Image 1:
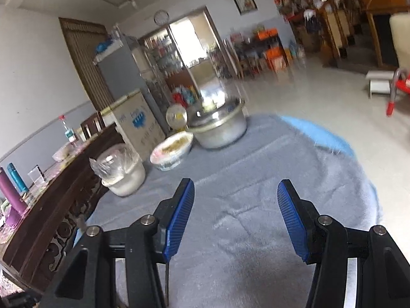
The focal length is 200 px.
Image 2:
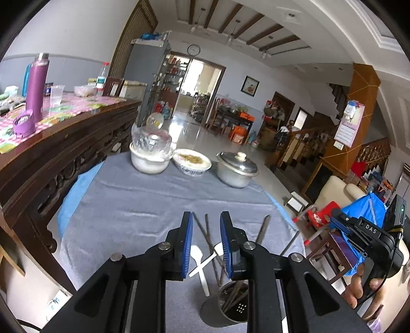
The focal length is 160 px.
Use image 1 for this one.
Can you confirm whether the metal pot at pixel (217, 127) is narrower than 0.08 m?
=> Nope.
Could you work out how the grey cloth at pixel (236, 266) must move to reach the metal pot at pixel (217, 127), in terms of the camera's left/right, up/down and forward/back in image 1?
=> Left: 0.053 m; up: 0.228 m; forward: 0.322 m.
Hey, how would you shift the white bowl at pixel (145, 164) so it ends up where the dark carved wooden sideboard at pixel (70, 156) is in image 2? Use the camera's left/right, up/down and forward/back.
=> Left: 0.170 m; up: 0.015 m; back: 0.222 m.
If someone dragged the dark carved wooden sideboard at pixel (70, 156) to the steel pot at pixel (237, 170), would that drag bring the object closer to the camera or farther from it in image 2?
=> Farther.
